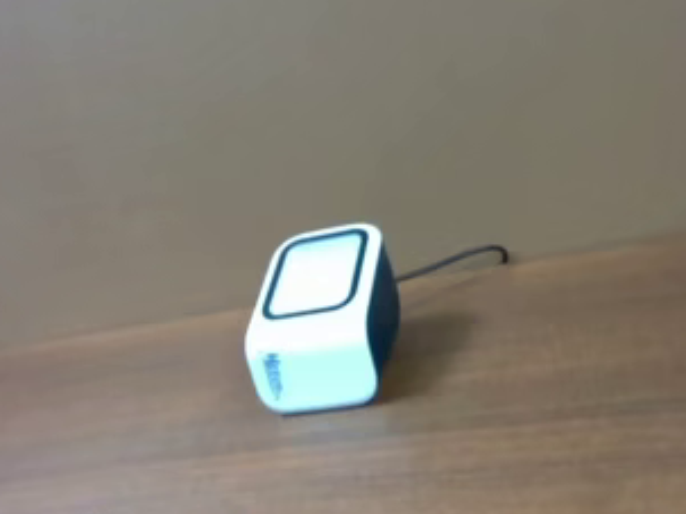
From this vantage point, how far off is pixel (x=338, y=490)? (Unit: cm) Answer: Somewhere near 42.3 centimetres.
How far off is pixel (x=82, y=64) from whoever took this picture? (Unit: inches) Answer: It's about 26.2 inches away.
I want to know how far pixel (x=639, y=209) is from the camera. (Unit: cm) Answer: It's about 57.1 centimetres away.
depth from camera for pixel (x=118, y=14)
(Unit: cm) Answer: About 63.5 centimetres from the camera.
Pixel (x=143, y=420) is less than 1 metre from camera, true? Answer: Yes
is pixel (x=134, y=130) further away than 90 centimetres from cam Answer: No
